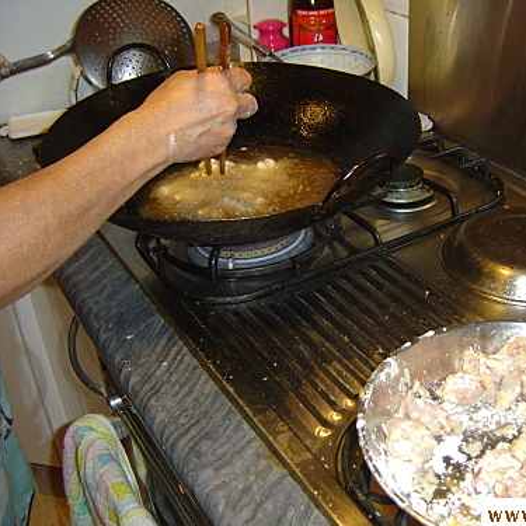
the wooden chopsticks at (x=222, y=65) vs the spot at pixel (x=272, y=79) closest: The wooden chopsticks at (x=222, y=65)
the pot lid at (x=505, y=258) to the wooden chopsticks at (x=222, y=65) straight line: 0.35 m
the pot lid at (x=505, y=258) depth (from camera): 1.06 m
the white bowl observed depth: 1.38 m
